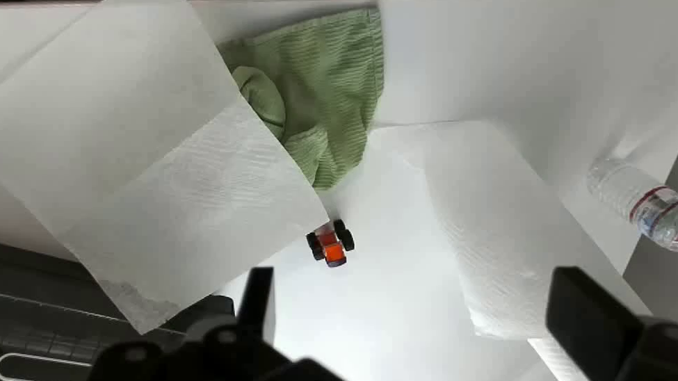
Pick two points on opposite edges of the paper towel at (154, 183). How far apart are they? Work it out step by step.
Actual span ≈ 29.8 cm
Endpoints: (46, 45), (229, 280)
Span in pixels = sqrt((229 - 46)^2 + (280 - 45)^2) = 298 px
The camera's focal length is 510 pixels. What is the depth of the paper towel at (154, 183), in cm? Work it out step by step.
Depth = focal length * actual span / span in pixels = 510 * 29.8 / 298 = 51.0 cm
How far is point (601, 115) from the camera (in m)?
0.702
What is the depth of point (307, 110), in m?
0.579
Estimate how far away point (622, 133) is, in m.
0.729
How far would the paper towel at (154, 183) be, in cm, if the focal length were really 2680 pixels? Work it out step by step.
Depth = focal length * actual span / span in pixels = 2680 * 29.8 / 298 = 268.0 cm
